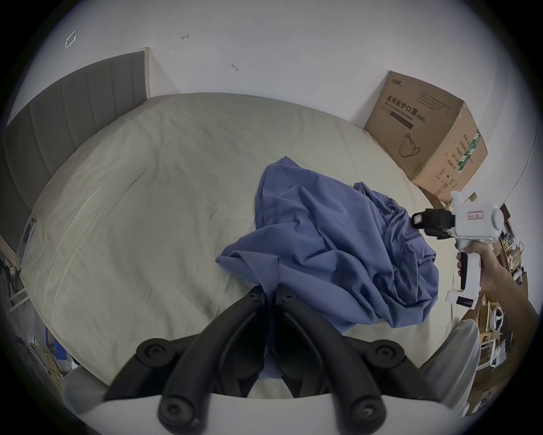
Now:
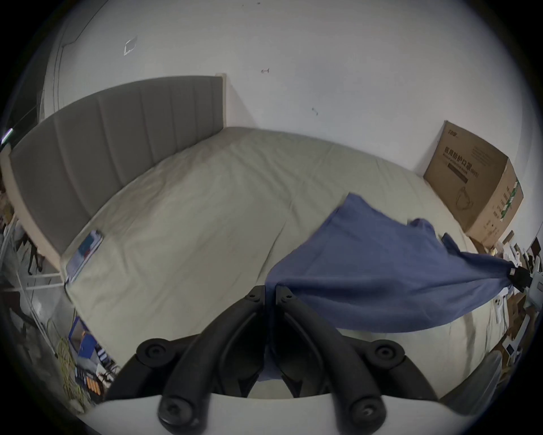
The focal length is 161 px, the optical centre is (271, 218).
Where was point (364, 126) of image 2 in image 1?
[290, 77]
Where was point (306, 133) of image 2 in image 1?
[228, 91]
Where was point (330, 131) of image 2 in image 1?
[252, 86]
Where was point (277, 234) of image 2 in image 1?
[134, 181]
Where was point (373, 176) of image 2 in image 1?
[286, 120]
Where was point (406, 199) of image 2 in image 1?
[325, 140]
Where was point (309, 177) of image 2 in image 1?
[197, 126]
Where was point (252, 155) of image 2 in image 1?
[155, 118]
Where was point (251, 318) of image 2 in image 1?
on the gripper
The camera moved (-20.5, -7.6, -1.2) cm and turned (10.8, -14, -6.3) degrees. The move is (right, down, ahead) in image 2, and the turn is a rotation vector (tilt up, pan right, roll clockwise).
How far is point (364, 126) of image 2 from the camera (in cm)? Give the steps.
Match in image 1: (290, 77)
Lens distortion: too large to triangulate
Estimated depth ~ 78.7 cm
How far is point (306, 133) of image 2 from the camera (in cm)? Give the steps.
Match in image 1: (228, 91)
Lens distortion: too large to triangulate
Estimated depth ~ 92.9 cm
